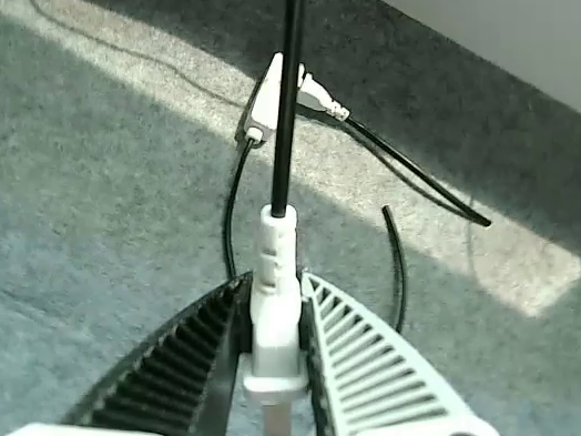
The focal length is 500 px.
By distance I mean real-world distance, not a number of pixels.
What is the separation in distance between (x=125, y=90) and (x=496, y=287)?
0.277 meters

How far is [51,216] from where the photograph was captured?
0.934 feet

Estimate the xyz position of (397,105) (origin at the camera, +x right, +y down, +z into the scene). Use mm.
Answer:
(76, -79, 356)

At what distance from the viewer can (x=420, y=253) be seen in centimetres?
33.8

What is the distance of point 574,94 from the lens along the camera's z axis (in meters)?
0.368

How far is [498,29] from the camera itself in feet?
1.132

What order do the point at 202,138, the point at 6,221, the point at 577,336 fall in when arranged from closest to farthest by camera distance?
the point at 6,221 → the point at 202,138 → the point at 577,336

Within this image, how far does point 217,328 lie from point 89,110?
0.235 m

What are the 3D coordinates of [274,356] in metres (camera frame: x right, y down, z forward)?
(-0.004, 0.033, 0.119)

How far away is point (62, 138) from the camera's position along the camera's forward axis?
295 mm

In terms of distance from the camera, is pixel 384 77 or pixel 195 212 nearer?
pixel 195 212

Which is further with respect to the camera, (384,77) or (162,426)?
(384,77)

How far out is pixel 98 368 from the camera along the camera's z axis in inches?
10.85

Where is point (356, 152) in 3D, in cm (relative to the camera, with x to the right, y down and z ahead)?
(4.5, -4.4, 34.1)

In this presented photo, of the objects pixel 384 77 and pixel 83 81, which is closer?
pixel 83 81

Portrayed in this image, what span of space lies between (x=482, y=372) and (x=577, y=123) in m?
0.207

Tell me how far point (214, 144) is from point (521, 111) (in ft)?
0.767

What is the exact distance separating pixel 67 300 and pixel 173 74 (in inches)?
5.96

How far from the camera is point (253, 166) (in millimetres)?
321

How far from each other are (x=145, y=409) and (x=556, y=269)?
35.1 cm

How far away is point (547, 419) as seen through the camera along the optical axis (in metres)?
0.340

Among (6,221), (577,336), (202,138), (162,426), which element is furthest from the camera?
(577,336)

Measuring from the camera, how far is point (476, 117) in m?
0.370
